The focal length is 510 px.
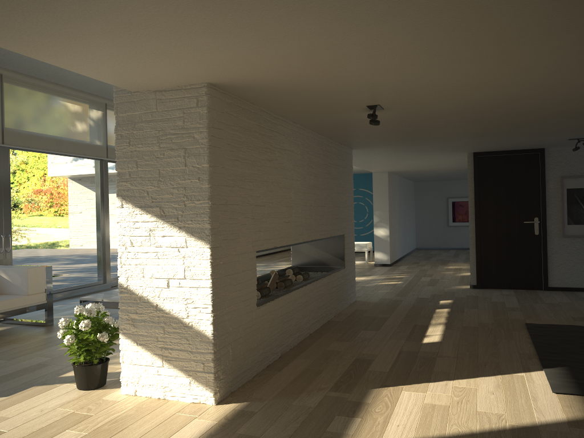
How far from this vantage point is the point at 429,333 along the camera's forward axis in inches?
185

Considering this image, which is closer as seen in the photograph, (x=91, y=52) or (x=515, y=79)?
(x=91, y=52)

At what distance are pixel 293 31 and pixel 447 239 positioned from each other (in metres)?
12.9

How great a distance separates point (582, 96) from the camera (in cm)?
371

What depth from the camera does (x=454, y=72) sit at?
296 cm

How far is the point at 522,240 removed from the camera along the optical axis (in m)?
7.05

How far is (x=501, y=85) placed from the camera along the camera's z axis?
330cm

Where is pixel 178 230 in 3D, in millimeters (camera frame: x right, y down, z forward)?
(-702, 113, 3135)

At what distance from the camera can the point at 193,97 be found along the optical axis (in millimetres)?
3089

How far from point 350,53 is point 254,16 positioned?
68cm

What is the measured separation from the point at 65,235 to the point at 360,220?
27.9 feet

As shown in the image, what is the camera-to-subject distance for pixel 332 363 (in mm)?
3847

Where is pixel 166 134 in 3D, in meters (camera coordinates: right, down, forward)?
(-0.78, -0.49, 3.16)

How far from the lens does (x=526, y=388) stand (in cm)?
321

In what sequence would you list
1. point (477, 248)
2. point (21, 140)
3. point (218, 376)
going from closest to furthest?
point (218, 376) → point (21, 140) → point (477, 248)

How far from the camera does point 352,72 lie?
2917mm

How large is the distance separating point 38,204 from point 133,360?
176 inches

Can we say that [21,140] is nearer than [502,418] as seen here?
No

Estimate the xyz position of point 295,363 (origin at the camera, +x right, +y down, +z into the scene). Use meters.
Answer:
(0.02, 1.16, 3.88)

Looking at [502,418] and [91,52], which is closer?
[91,52]

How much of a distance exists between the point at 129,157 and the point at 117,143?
14 cm

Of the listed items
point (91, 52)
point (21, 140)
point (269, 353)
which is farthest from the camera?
point (21, 140)

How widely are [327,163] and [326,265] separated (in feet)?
4.49
